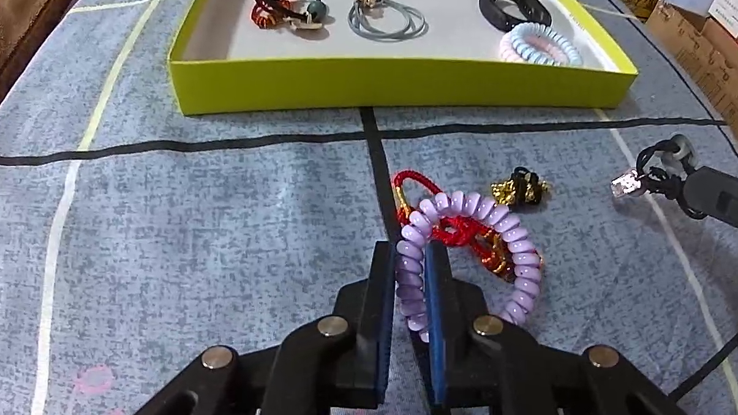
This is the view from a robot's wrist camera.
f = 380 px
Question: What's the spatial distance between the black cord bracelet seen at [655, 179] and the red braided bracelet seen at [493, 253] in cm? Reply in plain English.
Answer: The distance from the black cord bracelet seen at [655, 179] to the red braided bracelet seen at [493, 253] is 8.6 centimeters.

